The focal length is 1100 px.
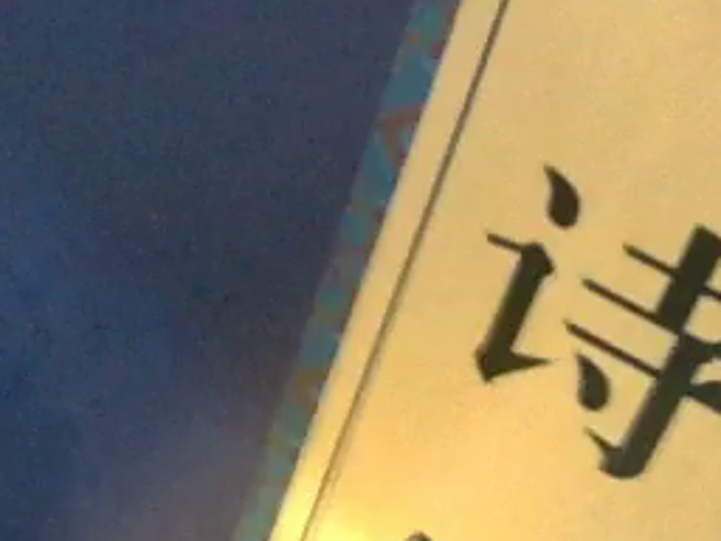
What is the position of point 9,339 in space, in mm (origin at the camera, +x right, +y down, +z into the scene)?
(-26, 5, 81)

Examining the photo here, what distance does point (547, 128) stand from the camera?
0.061 meters

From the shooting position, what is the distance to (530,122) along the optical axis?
6.1cm

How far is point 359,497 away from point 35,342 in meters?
0.026

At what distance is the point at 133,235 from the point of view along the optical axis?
0.074 metres

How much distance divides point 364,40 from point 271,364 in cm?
2.3

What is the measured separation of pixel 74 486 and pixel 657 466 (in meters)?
0.043

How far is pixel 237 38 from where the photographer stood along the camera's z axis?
6.6 centimetres

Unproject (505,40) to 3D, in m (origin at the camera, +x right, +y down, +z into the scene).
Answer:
(0.008, -0.013, 0.060)

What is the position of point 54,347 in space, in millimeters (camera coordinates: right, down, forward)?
(-22, 6, 80)

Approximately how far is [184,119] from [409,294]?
0.058ft

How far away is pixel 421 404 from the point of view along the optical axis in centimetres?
7.0

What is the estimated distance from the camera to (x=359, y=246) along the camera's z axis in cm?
6.8

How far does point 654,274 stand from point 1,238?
45mm

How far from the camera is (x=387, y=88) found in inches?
2.49

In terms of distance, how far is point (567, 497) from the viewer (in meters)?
0.069

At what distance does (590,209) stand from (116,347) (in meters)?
0.035

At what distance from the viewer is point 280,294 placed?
0.071 m
